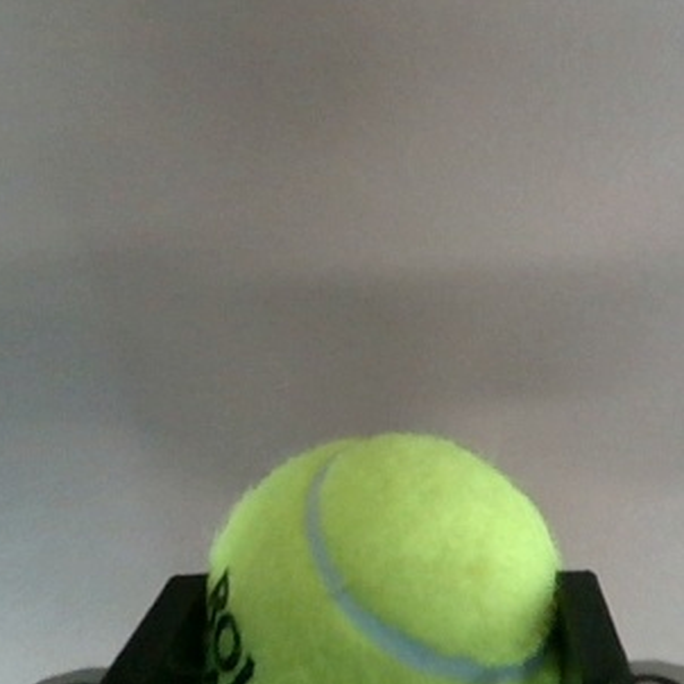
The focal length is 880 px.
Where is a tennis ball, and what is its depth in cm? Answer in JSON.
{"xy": [381, 676], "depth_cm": 12.2}
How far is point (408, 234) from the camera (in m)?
0.212
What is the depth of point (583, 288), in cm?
21.8
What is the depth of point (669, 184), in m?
0.203
